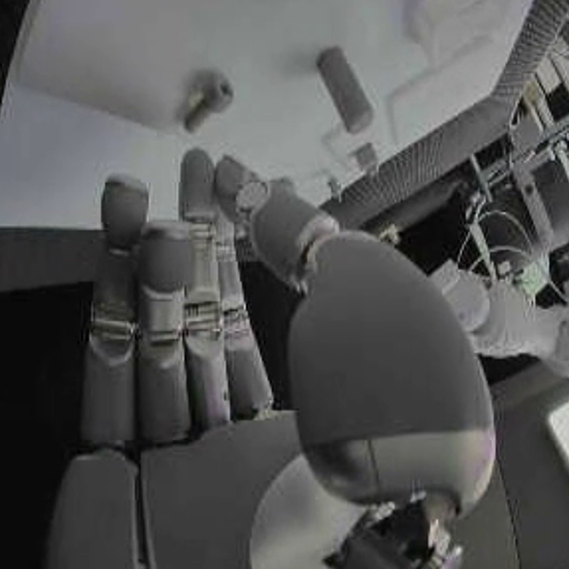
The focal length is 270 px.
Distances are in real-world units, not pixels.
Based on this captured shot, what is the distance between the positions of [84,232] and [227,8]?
0.636ft

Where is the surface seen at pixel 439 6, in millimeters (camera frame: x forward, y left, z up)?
(106, -92, 126)

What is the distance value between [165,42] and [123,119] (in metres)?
0.05

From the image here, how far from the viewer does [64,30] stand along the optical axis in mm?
49

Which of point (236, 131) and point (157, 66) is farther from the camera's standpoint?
point (236, 131)

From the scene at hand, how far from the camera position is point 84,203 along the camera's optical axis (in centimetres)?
14.4

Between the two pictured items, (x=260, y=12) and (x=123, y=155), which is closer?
(x=260, y=12)

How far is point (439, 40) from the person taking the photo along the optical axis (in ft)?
0.44

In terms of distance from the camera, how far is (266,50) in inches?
3.92

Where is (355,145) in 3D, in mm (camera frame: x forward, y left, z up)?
(242, -70, 107)

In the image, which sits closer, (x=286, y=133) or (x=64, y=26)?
(x=64, y=26)

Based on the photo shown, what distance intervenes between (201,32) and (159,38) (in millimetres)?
16

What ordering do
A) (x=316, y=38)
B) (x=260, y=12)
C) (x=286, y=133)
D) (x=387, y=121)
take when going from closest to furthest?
1. (x=260, y=12)
2. (x=316, y=38)
3. (x=286, y=133)
4. (x=387, y=121)

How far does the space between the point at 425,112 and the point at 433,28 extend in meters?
0.13

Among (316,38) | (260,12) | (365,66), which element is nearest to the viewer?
(260,12)

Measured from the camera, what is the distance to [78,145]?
103 mm

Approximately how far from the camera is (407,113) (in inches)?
8.95

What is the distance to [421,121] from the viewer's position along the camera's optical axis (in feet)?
0.85

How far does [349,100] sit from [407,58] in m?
0.09

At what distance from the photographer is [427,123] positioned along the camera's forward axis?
0.893 ft

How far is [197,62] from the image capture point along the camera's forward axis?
0.292 feet

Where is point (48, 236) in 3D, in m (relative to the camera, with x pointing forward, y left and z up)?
(0.162, 0.188, 0.027)
